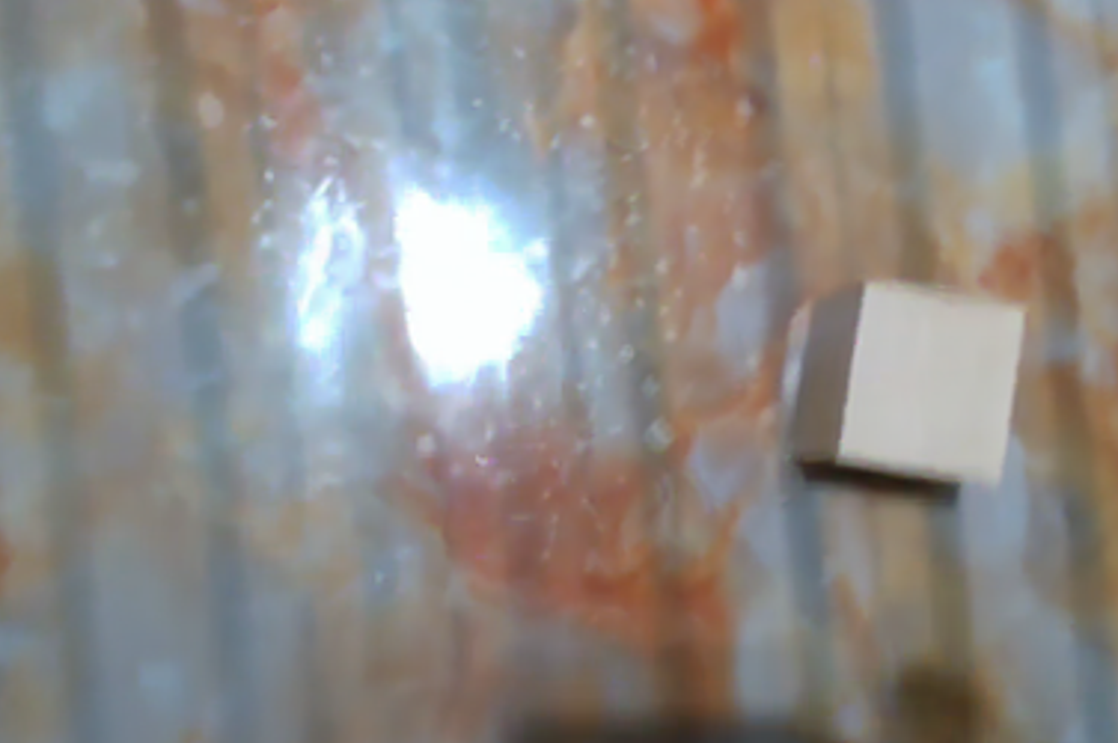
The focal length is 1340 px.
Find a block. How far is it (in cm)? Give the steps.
Position in the image: (911, 346)
Edge pixels: (802, 366), (1011, 394)
Size in pixels = sqrt((1011 - 802)**2 + (394 - 366)**2) = 211 px
True size ~ 6.4 cm
Distance = focal length * true size / size in pixels = 1340 * 6.4 / 211 = 40.6 cm
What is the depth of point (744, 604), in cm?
42.8
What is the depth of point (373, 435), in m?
0.419
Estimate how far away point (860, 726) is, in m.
0.431
